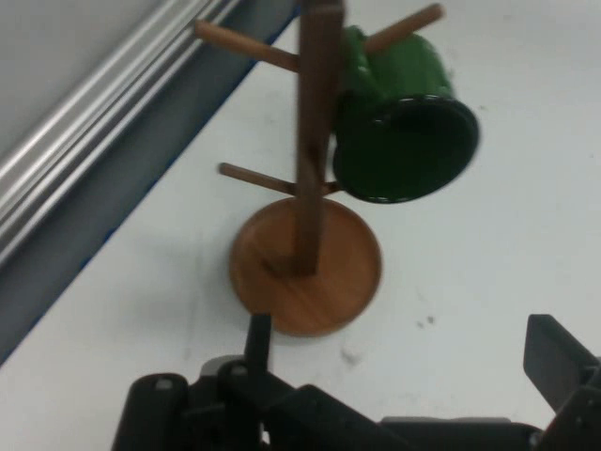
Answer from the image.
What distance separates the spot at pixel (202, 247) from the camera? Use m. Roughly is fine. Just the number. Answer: 0.58
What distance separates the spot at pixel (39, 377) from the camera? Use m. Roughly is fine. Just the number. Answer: 0.51
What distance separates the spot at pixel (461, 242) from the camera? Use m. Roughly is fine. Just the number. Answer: 0.59
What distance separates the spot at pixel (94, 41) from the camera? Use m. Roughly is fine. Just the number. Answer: 0.68
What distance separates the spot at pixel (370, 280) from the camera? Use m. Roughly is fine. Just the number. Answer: 0.55
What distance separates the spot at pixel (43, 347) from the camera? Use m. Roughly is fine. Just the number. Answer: 0.52
